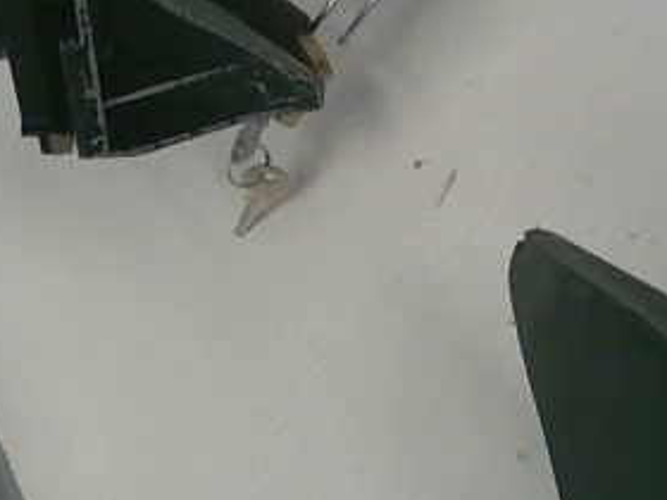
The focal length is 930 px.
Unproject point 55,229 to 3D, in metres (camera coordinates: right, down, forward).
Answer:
(-0.143, -0.010, 0.469)

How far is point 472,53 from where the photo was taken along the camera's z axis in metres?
0.357

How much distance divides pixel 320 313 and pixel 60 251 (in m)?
0.166

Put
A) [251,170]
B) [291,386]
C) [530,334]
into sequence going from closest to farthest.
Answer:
[530,334] → [291,386] → [251,170]

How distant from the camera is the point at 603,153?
0.318 meters

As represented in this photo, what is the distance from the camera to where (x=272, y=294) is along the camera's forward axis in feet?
1.247

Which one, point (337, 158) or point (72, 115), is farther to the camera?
point (337, 158)

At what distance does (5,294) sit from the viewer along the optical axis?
18.78 inches

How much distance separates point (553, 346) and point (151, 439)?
28.8 cm

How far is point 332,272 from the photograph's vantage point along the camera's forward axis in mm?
366

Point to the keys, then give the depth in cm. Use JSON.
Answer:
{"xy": [253, 186], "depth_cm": 39.9}

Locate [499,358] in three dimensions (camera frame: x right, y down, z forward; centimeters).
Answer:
(5.4, 3.5, 32.0)

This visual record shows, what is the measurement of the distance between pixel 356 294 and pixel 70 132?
126mm

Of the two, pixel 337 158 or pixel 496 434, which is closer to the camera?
pixel 496 434

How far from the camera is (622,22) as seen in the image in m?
0.326

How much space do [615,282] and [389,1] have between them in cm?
28.8

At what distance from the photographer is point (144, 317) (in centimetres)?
41.6

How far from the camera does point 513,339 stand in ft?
1.044
